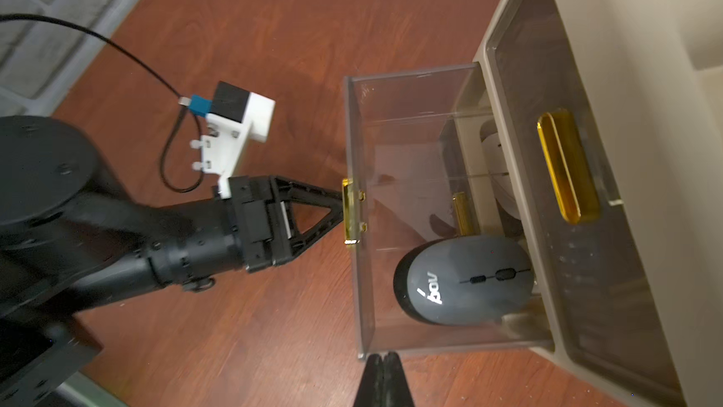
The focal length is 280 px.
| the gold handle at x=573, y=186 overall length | 5.2cm. |
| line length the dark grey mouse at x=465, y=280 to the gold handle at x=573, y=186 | 9.9cm. |
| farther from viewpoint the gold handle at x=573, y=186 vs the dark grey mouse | The dark grey mouse. |
